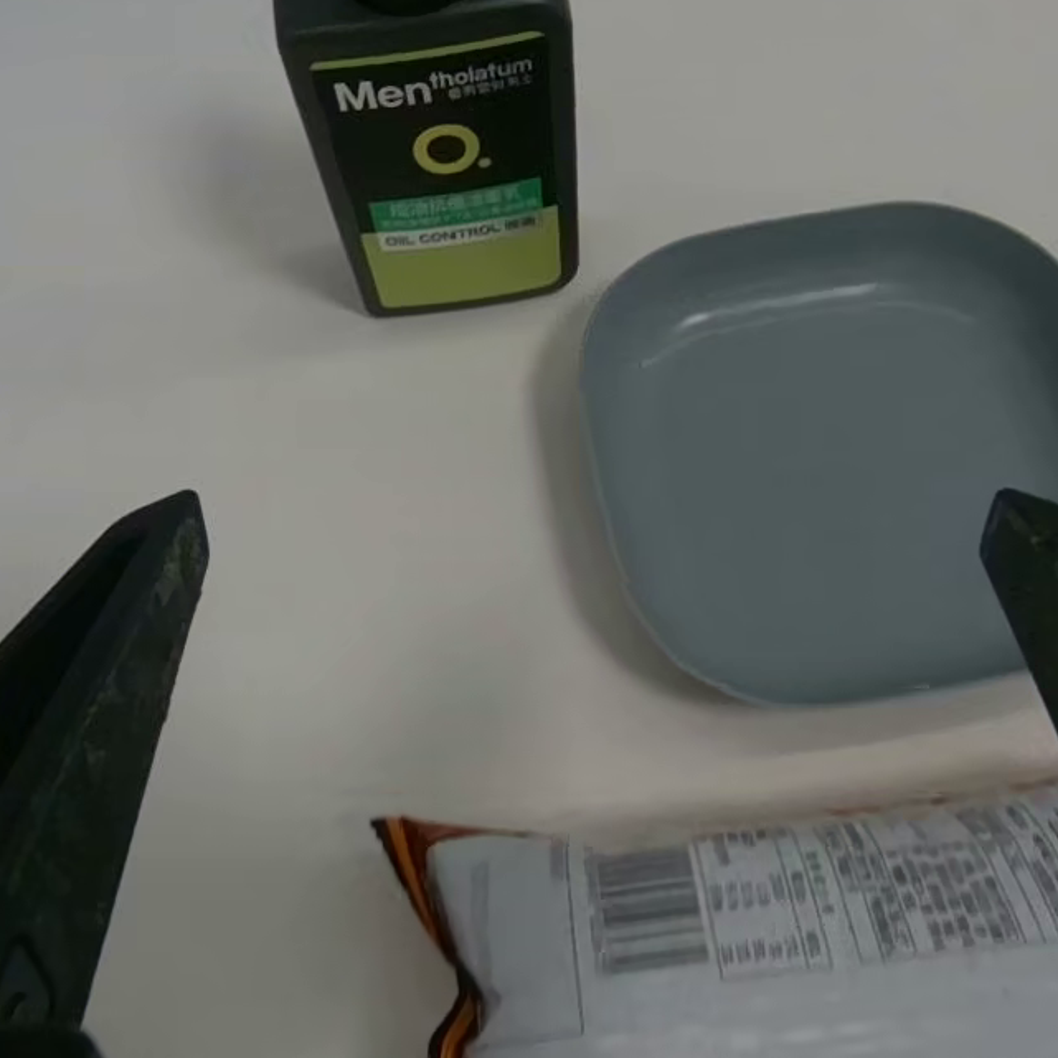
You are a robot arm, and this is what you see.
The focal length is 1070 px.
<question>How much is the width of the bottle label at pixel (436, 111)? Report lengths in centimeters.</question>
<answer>5.1</answer>
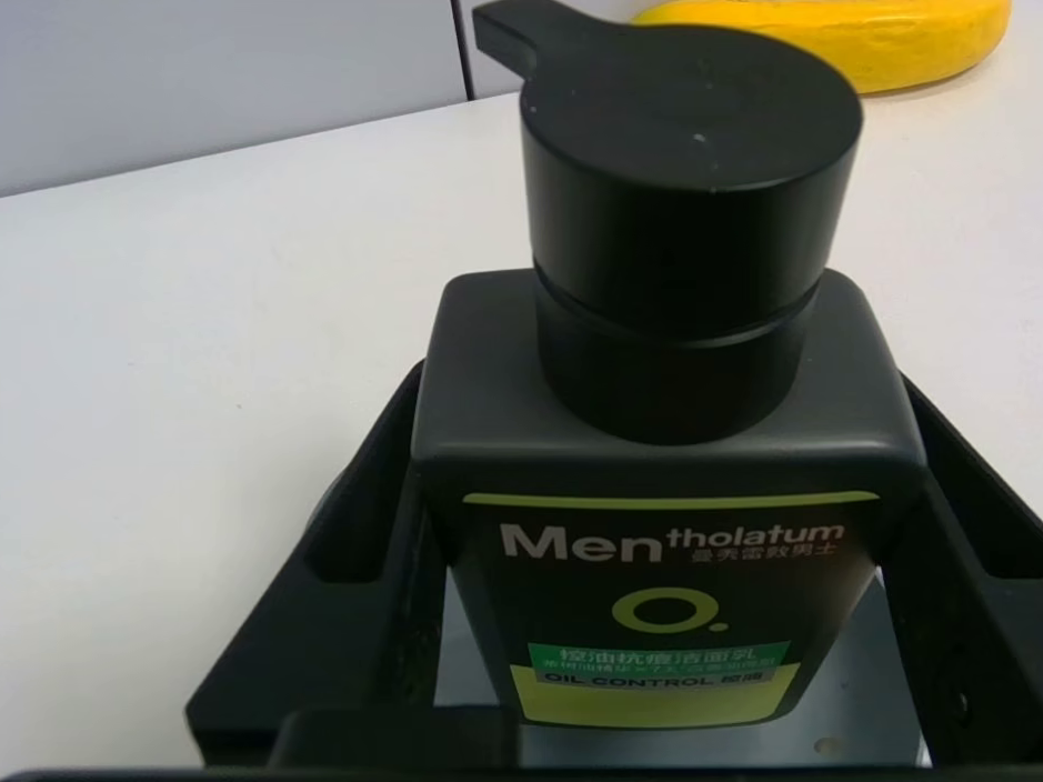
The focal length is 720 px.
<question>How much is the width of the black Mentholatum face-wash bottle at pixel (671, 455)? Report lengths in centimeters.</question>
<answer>6.2</answer>
